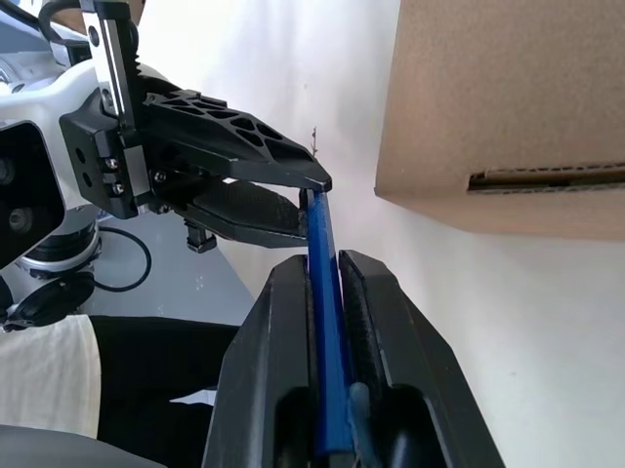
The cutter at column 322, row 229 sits 4.1in from the camera.
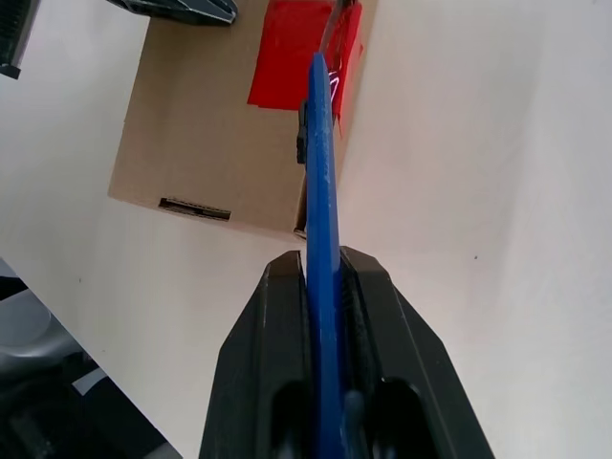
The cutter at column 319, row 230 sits 3.1in from the camera.
